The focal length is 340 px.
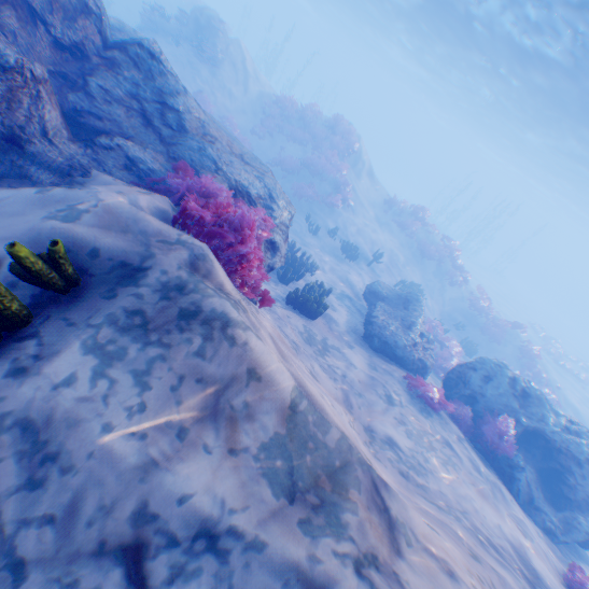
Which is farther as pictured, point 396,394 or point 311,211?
point 311,211

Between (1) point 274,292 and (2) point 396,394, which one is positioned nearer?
(2) point 396,394

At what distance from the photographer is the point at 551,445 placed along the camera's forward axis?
9.54 metres

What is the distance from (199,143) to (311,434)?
6228 millimetres

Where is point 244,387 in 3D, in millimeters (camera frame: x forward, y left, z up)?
(3248, 469, -889)

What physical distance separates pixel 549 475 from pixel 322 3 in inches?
2298

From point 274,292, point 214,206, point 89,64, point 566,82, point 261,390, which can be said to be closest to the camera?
point 261,390

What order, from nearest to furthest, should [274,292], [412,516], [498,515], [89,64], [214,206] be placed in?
[412,516]
[214,206]
[498,515]
[89,64]
[274,292]

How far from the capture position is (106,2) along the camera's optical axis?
2489 cm

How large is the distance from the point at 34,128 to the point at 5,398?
456 cm

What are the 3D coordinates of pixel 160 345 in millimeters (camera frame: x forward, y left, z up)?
(3038, 1176, -453)

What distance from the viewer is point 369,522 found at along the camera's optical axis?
2978 mm

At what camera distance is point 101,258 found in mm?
3461

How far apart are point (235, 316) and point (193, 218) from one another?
174 centimetres

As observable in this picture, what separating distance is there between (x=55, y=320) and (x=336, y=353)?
6.99m

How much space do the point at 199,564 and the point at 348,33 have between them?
66940 millimetres

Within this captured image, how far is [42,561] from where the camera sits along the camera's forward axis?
7.74 feet

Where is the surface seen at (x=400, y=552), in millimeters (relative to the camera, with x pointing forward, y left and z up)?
(2999, -959, -2347)

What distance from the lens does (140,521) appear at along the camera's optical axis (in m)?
2.48

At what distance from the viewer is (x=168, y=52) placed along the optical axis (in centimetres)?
2024

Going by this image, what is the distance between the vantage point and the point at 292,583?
7.79ft

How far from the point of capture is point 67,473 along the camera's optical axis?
2.51 m

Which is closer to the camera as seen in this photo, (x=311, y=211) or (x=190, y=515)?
(x=190, y=515)
